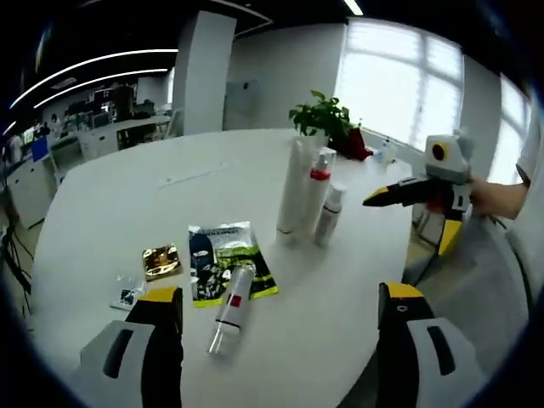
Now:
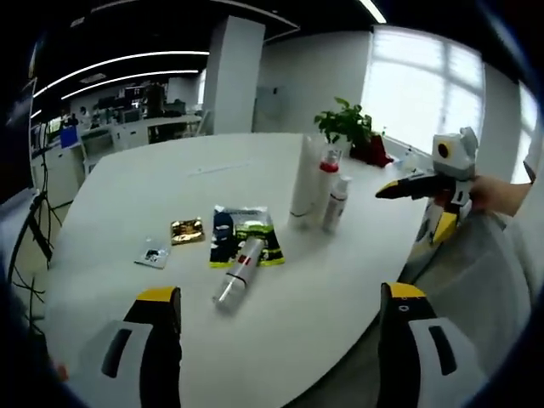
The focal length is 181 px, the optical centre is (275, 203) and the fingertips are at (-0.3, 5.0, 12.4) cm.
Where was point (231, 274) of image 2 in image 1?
[222, 321]
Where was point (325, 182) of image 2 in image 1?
[316, 192]
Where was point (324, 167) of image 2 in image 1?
[315, 175]
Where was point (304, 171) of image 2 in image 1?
[294, 181]
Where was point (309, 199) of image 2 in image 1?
[300, 213]
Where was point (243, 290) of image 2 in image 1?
[237, 333]
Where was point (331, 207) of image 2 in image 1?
[325, 220]
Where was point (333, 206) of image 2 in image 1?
[327, 219]
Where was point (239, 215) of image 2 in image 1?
[218, 235]
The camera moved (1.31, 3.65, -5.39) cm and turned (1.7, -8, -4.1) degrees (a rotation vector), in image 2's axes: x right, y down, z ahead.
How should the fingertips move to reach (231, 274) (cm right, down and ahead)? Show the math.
In image 1: (222, 321)
Lens distortion: too large to triangulate
Depth by eye ≈ 21.7 cm
Right of the camera ≈ -5.7 cm
Down from the camera ≈ 9.1 cm
Offset = (right, down, depth) − fingertips = (-5.7, 9.1, 21.7) − (-0.3, 5.0, 12.4) = (-5.4, 4.1, 9.3) cm
If I closed now, would that point be between the fingertips? no
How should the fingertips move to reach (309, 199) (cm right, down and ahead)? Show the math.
In image 1: (300, 213)
Lens distortion: small
Without the rotation = (300, 213) rotated by (-1.7, 8, 4.1) degrees = (325, 222)
Shift in y = 222 − 199 = 23 px
Pixels from centre = 222 − 203 = 19 px
Depth = (focal length × move down − pixels from centre × move ahead) ÷ shift = (181 × 3.65 − 19 × (-5.39)) ÷ 23 = (660.65 − (-102.41)) ÷ 23 = 763.06 ÷ 23 = 33.2 cm
Right of the camera ≈ 6.3 cm
Down from the camera ≈ -0.9 cm
Offset = (right, down, depth) − fingertips = (6.3, -0.9, 33.2) − (-0.3, 5.0, 12.4) = (6.6, -5.9, 20.8) cm
If I closed now, would that point be between the fingertips? no
